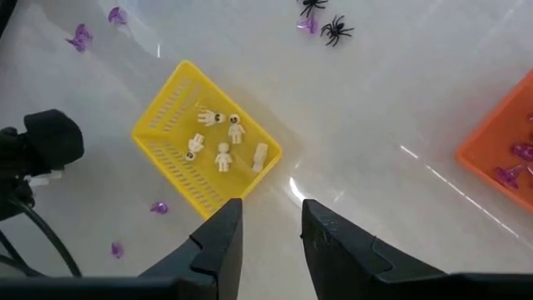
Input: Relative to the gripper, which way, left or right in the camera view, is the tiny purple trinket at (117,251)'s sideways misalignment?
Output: Left
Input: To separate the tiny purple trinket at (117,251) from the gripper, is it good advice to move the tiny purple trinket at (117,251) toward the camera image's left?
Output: Yes
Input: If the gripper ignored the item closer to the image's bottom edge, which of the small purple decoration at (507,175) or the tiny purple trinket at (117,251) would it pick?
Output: The small purple decoration
